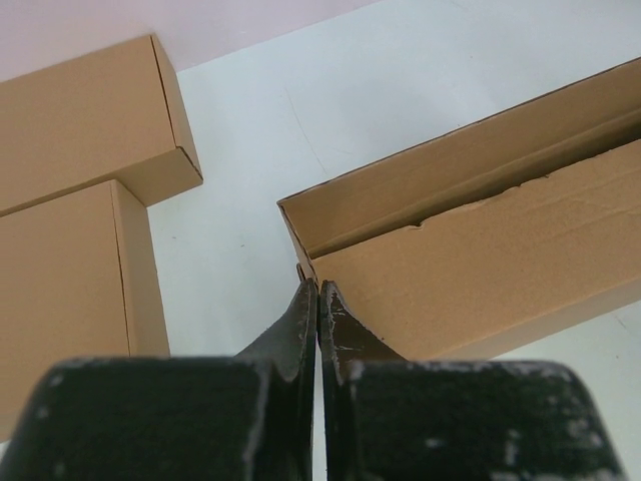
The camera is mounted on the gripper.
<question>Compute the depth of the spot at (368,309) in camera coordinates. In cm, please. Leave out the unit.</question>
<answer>18.0</answer>
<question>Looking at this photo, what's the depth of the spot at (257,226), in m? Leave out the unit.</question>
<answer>0.403</answer>
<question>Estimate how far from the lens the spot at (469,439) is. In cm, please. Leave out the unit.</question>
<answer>3.0</answer>
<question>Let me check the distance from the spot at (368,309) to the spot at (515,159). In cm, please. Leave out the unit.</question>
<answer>11.1</answer>
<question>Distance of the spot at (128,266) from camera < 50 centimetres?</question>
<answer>yes</answer>
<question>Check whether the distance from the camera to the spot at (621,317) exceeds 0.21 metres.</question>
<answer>yes</answer>
